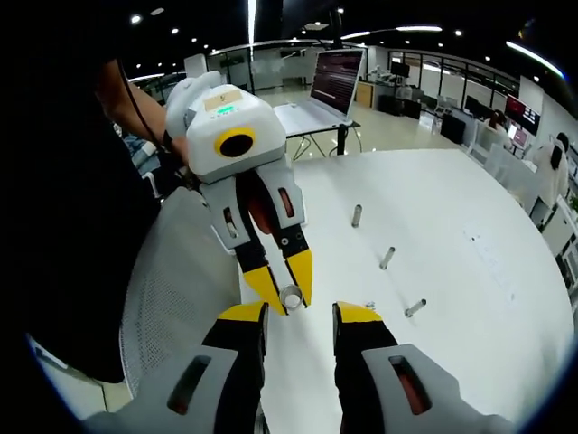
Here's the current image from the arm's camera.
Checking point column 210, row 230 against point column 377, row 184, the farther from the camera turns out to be point column 377, row 184.
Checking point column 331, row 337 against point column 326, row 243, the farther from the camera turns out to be point column 326, row 243.
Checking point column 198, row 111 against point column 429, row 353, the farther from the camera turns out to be point column 429, row 353.
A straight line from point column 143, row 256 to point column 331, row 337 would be 30.8 cm long.
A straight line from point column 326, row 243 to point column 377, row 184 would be 26.8 cm long.
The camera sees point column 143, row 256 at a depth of 20.5 cm.
